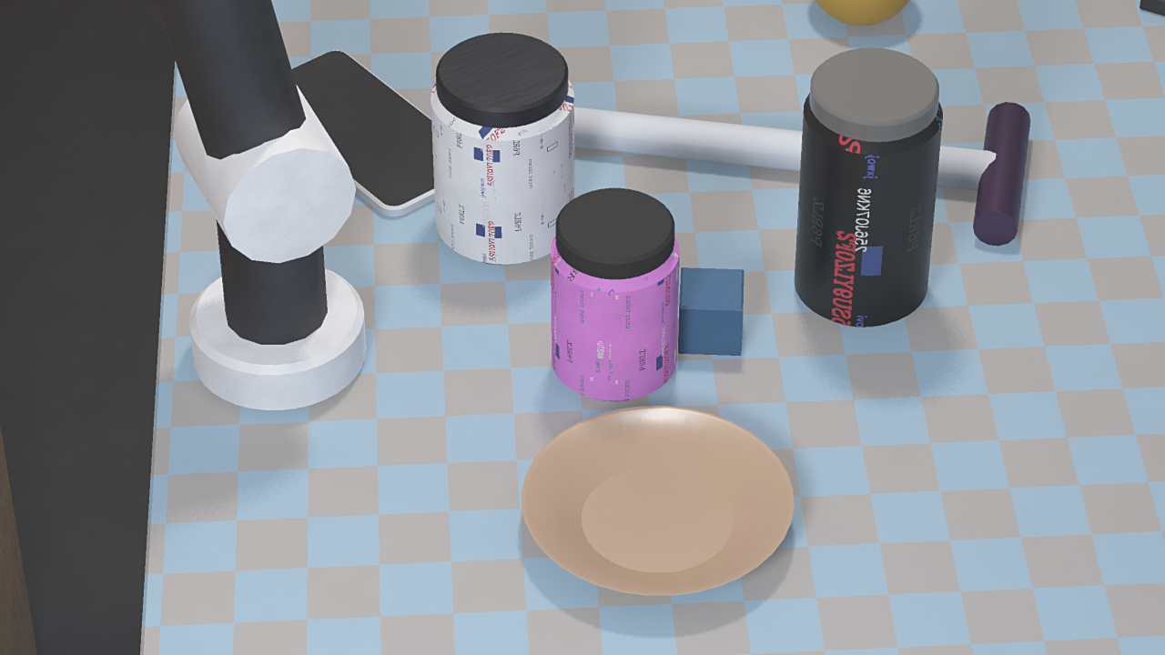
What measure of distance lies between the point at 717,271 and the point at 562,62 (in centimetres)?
15.3

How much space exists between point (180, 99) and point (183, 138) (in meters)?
0.284

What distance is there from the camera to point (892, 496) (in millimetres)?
1812

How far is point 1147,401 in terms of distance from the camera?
187.0cm

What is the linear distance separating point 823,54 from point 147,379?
3.993ft

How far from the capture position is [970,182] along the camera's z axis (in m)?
2.001

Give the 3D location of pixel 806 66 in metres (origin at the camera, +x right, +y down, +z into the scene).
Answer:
(0.145, -0.169, 2.113)

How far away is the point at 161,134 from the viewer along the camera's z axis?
3.463m

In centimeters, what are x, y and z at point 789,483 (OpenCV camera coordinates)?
(11.3, 8.6, 179.1)

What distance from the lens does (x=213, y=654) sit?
1722mm

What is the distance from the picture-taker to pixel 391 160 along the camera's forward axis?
202.6 cm

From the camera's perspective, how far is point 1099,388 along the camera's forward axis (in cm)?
187.9

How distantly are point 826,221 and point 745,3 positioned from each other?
33.5cm

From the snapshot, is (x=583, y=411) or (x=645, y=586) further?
(x=583, y=411)

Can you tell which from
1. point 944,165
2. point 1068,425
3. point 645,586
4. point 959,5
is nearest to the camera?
point 645,586

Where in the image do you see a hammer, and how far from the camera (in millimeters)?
(783, 152), 2014 millimeters

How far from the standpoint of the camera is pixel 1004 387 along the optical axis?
6.166ft

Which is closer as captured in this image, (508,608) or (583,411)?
(508,608)

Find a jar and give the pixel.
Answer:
(614, 295)
